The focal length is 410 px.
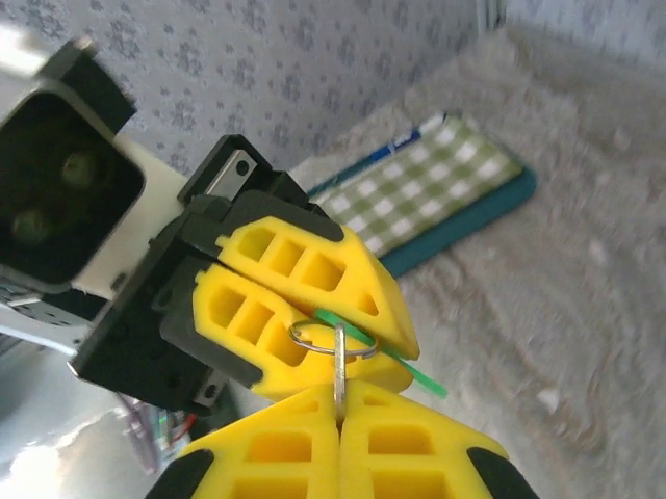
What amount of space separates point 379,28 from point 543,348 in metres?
0.579

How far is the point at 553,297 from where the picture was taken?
45.0 cm

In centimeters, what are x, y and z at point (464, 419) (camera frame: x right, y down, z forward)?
(13.4, 17.5, 41.6)

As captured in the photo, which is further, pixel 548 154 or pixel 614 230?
pixel 548 154

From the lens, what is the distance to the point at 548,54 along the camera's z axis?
0.663 meters

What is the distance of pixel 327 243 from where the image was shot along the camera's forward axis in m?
0.118

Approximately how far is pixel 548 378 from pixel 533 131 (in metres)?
0.358

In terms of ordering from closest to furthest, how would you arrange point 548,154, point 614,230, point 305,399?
point 305,399 → point 614,230 → point 548,154

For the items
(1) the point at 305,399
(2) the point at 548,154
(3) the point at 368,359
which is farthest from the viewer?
(2) the point at 548,154

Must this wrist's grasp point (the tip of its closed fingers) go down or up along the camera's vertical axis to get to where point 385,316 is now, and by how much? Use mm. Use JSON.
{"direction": "up", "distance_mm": 18}

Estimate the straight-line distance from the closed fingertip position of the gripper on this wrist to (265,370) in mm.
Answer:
23

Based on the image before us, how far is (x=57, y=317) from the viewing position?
0.759 feet

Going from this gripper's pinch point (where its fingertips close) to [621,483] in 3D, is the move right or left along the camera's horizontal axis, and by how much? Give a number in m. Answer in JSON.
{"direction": "right", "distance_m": 0.246}

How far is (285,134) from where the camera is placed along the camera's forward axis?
74.6cm

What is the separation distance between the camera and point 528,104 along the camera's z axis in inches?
24.31

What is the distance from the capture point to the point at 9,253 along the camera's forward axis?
0.096 meters

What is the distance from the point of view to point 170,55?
1.885 feet

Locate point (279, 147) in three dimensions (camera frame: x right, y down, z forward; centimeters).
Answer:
(-10.2, -19.2, 75.6)

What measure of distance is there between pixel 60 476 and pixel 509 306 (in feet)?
2.055

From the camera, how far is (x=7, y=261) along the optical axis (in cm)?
9.7

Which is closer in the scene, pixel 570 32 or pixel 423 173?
pixel 423 173

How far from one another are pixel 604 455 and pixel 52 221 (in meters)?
0.449

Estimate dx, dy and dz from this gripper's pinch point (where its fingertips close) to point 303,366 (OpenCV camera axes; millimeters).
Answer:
(-9, -6, 10)

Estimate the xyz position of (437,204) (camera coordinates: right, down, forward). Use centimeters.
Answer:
(14.3, -6.3, 56.2)

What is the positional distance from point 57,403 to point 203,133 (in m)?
0.479

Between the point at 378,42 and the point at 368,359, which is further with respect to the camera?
the point at 378,42

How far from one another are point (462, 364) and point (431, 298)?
0.088 meters
